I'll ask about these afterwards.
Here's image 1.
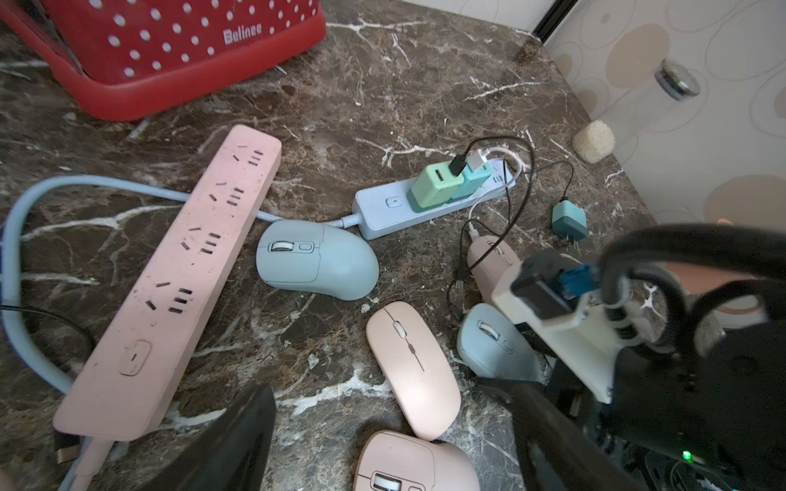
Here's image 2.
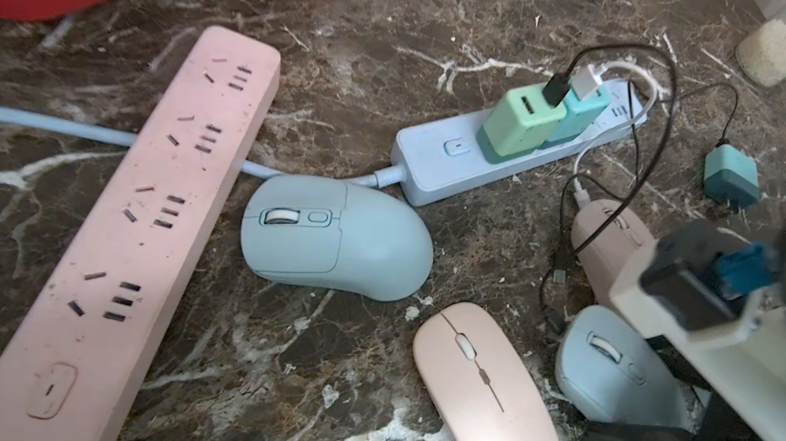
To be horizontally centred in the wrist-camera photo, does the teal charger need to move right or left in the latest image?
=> left
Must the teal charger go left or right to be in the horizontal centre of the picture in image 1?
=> left
